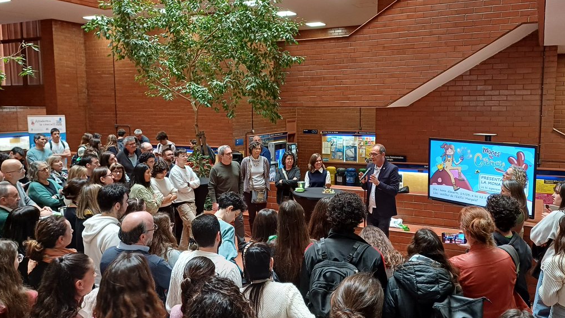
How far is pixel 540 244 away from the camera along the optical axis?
3.81 meters

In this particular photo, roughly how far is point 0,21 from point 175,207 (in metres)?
10.5

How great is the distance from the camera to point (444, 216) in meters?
6.60

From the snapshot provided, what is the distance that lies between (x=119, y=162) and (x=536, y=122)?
298 inches

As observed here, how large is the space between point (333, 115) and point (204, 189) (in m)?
7.60

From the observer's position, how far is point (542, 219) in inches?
149

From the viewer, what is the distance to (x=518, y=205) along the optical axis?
3478 millimetres

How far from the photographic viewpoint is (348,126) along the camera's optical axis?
14702 millimetres

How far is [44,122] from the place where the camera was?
11.9 m

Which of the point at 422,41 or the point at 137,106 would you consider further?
the point at 137,106

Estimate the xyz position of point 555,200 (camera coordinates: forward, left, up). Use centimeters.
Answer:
(423, -260, -40)

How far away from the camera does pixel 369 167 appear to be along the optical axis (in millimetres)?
6361

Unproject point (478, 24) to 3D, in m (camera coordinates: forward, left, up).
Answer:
(6.78, -2.98, 2.04)

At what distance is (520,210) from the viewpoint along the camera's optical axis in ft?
11.1

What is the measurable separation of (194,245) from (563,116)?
365 inches

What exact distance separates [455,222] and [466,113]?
308 cm

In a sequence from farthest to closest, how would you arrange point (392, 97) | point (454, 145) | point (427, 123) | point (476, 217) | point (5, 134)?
point (5, 134)
point (427, 123)
point (392, 97)
point (454, 145)
point (476, 217)

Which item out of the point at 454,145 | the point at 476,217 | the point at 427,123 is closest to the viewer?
the point at 476,217

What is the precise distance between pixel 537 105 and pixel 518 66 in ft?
2.68

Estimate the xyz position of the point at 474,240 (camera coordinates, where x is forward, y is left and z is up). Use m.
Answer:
(2.93, -1.26, -0.53)

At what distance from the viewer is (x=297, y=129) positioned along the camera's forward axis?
1520cm

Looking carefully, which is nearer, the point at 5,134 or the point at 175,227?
the point at 175,227

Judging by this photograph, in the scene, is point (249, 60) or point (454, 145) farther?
point (249, 60)
